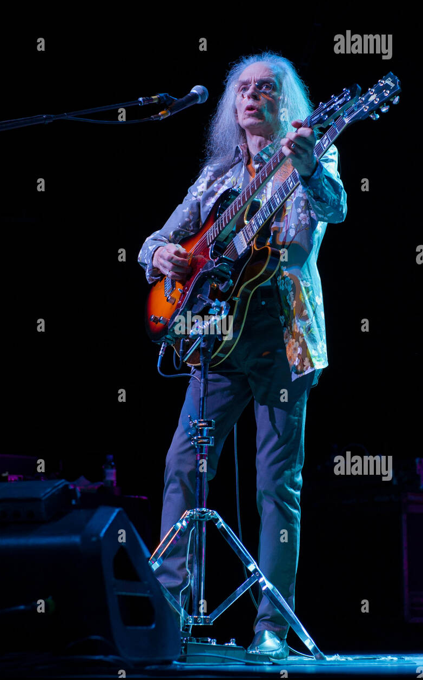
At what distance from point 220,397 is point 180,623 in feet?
2.66

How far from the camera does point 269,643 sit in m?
2.29

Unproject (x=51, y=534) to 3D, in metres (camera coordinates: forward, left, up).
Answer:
(1.49, 0.32, -0.39)

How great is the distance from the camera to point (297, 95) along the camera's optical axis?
10.1 feet

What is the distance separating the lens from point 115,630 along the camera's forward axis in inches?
55.9

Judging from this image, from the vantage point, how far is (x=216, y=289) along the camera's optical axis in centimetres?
267

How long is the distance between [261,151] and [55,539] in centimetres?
182

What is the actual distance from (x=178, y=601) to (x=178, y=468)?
0.45m

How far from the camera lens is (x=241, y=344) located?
269cm

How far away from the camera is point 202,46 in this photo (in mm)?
4683

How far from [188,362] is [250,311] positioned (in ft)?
0.98

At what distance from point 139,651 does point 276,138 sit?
2.09 metres

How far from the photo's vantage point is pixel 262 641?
2.30 m

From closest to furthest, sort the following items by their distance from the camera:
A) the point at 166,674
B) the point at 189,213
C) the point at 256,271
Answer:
the point at 166,674, the point at 256,271, the point at 189,213

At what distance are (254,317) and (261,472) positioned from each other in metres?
0.55

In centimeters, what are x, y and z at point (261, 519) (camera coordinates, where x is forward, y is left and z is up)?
(254, -17, -60)

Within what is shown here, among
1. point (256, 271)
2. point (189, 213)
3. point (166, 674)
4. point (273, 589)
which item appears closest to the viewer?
point (166, 674)

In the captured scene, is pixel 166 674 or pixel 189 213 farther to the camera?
pixel 189 213

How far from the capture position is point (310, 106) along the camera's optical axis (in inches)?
128

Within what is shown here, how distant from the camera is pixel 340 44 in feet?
14.4

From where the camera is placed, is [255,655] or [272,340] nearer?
[255,655]

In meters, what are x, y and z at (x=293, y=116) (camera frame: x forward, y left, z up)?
(3.08, -0.33, 0.90)
